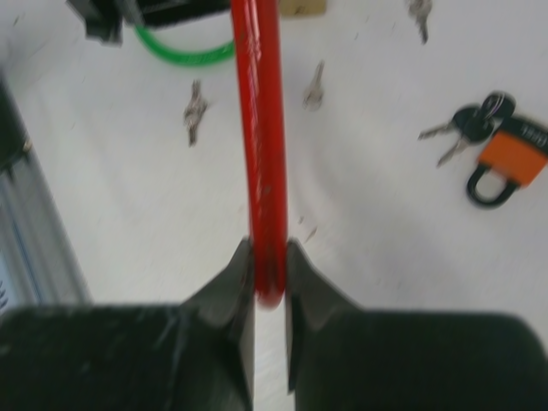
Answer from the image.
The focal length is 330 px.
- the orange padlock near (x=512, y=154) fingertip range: 22.3 centimeters.
